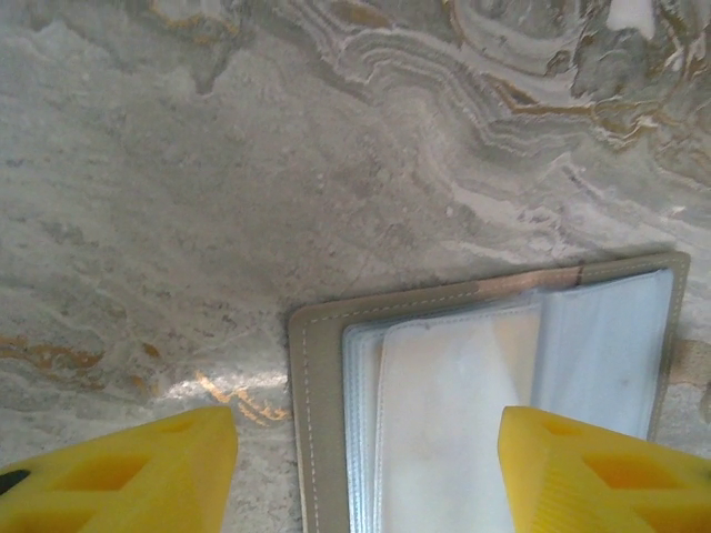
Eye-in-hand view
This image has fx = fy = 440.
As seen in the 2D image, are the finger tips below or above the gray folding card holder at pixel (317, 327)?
below

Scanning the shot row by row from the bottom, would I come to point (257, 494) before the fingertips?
yes

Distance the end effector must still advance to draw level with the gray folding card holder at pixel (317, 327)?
roughly 30 mm

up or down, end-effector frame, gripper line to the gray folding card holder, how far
up 6 mm

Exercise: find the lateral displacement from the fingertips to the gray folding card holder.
left 13 mm

